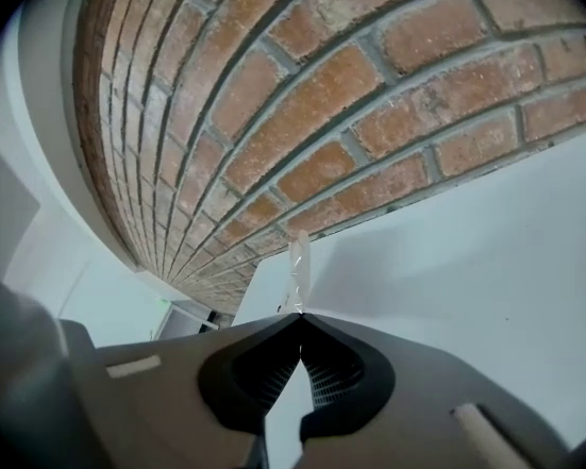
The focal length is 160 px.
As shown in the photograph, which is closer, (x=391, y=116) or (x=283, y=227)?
(x=391, y=116)

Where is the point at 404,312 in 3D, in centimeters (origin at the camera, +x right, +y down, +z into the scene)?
(9.1, 6.4, 10.5)

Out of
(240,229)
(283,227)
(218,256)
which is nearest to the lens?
(283,227)

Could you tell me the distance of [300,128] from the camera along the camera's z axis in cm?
14.8

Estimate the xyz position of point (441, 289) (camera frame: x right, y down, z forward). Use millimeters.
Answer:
(117, 43, 92)

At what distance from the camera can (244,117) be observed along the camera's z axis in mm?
153

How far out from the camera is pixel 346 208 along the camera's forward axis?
20.4 cm

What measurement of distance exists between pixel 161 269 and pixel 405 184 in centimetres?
163.5

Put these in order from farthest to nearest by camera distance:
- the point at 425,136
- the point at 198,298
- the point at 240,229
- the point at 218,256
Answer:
the point at 198,298, the point at 218,256, the point at 240,229, the point at 425,136

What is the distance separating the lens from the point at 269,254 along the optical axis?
35.3 cm

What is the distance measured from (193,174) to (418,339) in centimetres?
35.2

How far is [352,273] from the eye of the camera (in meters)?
0.167

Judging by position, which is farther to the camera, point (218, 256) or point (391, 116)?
point (218, 256)

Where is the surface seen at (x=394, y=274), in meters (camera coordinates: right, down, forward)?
(0.095, 0.038, 0.132)

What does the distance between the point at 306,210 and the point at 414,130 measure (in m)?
0.160

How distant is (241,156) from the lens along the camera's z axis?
0.192 metres

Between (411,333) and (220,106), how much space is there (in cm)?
28.7

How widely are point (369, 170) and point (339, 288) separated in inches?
5.31

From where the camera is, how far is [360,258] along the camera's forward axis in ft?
0.569

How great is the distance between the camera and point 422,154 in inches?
4.81

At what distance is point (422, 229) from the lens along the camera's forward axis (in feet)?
0.443

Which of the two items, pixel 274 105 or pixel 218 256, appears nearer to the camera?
pixel 274 105

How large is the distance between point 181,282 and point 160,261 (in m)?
0.377
